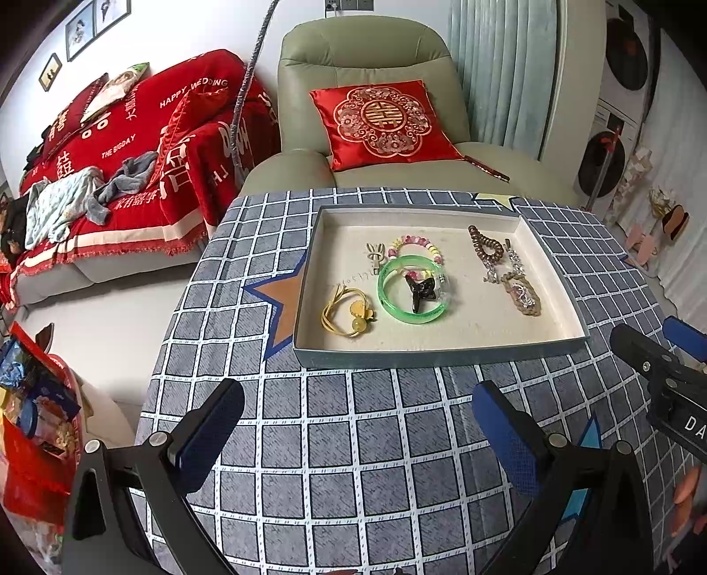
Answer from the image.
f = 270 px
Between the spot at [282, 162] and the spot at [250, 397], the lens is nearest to the spot at [250, 397].
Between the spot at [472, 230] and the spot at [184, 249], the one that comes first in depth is the spot at [472, 230].
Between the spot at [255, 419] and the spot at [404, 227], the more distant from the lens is the spot at [404, 227].
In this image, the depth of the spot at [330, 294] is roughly 286 millimeters.
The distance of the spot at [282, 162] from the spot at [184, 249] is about 436 millimeters.
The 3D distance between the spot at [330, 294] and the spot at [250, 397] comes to 133 millimeters.
